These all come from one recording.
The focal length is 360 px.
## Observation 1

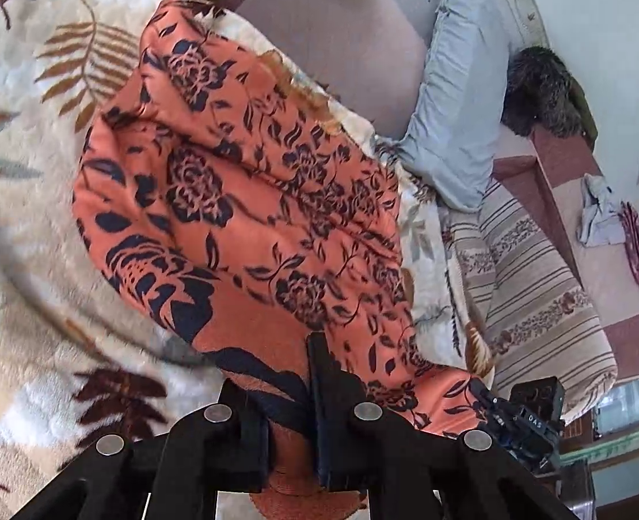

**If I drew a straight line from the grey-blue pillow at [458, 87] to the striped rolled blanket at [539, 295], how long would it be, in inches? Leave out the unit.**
24.9

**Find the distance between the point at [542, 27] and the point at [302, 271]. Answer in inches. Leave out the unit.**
46.0

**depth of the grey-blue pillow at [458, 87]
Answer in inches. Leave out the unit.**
26.7

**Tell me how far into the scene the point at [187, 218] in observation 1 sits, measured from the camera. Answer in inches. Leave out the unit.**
10.4

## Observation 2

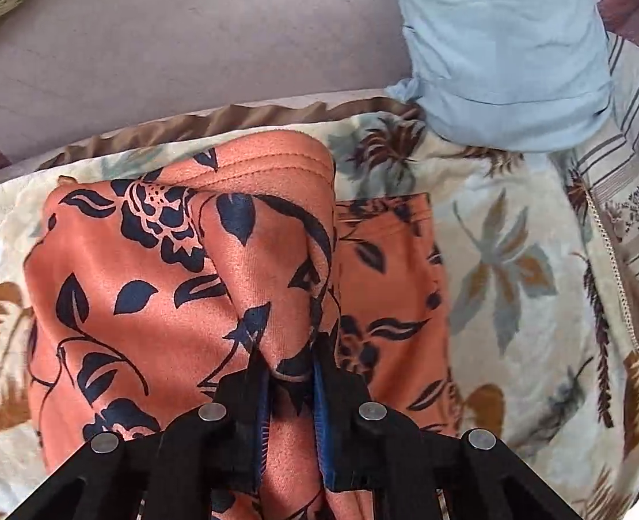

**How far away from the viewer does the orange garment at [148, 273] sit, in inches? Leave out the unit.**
5.3

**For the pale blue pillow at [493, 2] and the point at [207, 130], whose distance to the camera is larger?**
point at [207, 130]

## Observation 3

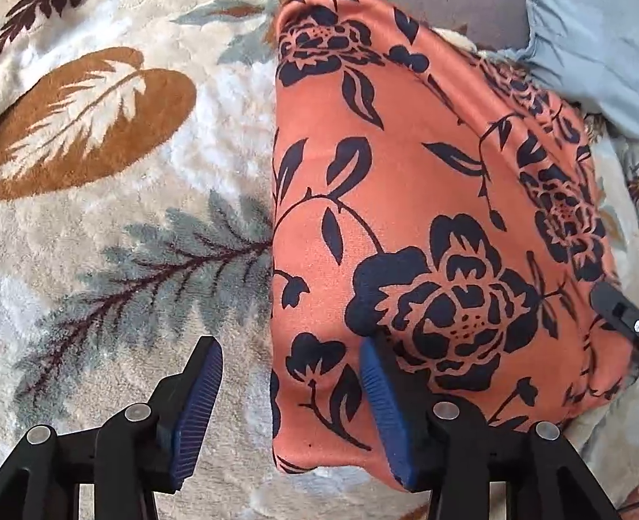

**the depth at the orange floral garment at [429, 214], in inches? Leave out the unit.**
5.2

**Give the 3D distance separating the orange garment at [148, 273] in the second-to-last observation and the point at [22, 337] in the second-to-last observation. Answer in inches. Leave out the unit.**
8.9

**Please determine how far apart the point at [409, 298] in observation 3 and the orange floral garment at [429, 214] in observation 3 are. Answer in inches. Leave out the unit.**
1.3

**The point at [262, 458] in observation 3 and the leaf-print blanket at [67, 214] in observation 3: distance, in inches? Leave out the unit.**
6.2

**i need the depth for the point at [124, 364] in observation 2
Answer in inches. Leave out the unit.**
4.9

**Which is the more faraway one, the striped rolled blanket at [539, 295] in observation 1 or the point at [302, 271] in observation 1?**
striped rolled blanket at [539, 295] in observation 1

